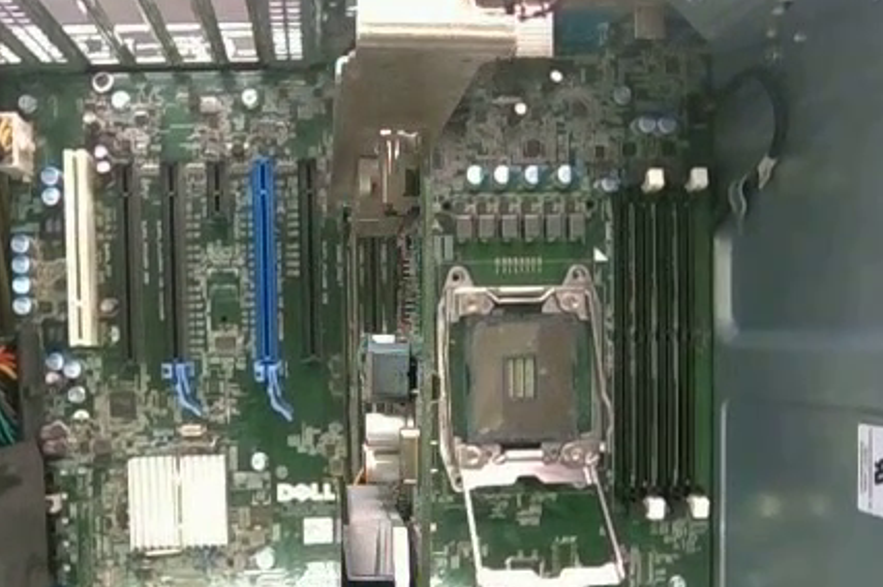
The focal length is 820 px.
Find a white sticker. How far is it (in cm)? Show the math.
Pixel: (873, 437)
Edges: (873, 515), (876, 426)
Size in the image = sqrt((876 - 873)**2 + (515 - 426)**2) = 89 px
True size ~ 3.0 cm
Depth = focal length * true size / size in the image = 820 * 3.0 / 89 = 27.6 cm
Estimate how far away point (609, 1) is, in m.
0.346
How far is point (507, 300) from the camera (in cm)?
37.3
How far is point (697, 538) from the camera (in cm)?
38.3
